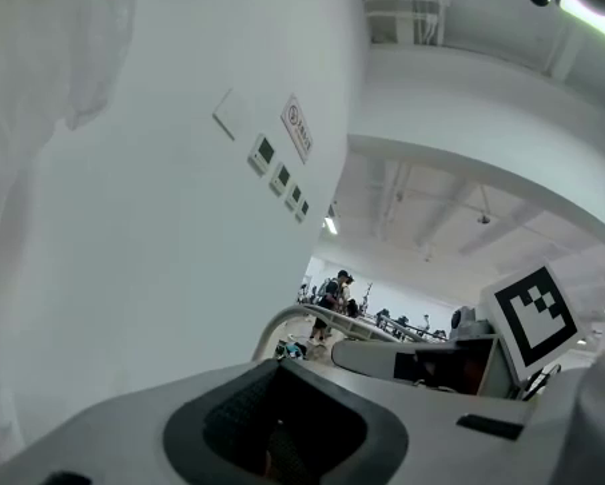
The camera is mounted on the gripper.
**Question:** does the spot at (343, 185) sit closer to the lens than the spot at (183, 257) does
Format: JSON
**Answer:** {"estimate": false}

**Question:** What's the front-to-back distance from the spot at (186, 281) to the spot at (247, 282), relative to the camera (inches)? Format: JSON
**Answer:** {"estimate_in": 9.5}

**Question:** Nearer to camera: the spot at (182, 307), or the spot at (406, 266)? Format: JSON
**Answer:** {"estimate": "spot at (182, 307)"}

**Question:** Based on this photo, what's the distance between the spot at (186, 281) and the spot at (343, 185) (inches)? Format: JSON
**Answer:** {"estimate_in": 151.1}

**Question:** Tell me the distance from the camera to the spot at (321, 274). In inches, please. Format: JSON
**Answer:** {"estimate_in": 190.2}

